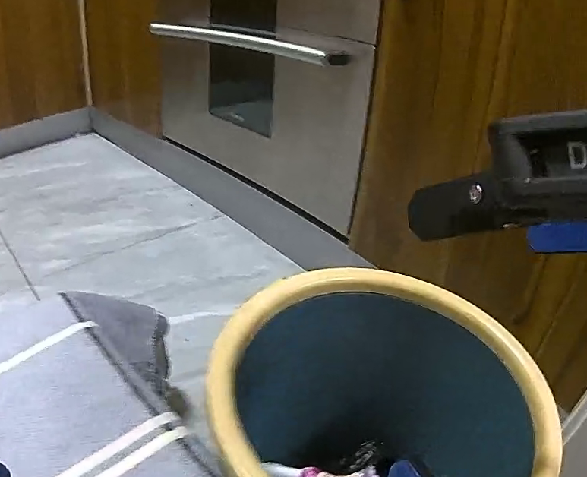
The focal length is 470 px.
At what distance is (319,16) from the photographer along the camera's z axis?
0.655 m

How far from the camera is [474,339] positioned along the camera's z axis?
1.235 ft

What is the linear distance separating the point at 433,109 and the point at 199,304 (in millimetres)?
471

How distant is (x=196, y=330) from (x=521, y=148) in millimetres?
653

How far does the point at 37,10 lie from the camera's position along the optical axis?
44.85 inches

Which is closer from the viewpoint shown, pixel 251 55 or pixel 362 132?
pixel 362 132

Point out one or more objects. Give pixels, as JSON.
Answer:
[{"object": "steel oven", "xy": [263, 51]}]

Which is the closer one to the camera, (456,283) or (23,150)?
(456,283)

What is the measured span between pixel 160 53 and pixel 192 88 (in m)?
0.145

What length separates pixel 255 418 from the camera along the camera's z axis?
378 mm

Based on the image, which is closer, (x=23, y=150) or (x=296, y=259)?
(x=296, y=259)

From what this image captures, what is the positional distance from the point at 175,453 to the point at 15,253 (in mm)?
755

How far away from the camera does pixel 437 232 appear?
0.154 m

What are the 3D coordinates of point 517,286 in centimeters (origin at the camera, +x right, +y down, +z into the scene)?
(28.7, 4.6, 54.6)

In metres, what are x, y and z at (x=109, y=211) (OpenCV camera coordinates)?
(-0.407, -0.070, 0.996)

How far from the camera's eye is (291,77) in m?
0.741

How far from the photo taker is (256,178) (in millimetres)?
894

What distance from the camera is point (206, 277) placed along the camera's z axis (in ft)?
2.685
